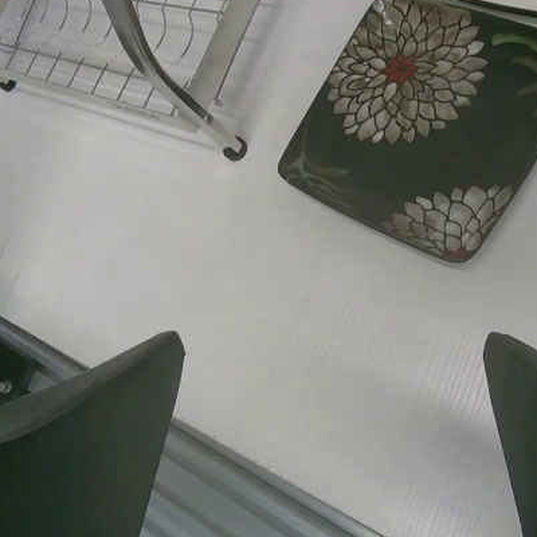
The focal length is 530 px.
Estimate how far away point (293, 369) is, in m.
0.435
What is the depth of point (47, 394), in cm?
9.9
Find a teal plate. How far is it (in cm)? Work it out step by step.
Pixel: (428, 125)
Opposite edges: (371, 227), (487, 15)
Apparent size = √((487 − 371)² + (227 − 15)²) = 242 px
True size ≈ 19.6 cm
Depth = focal length × true size / apparent size = 530 × 19.6 / 242 = 42.9 cm
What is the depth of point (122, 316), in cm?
51.5
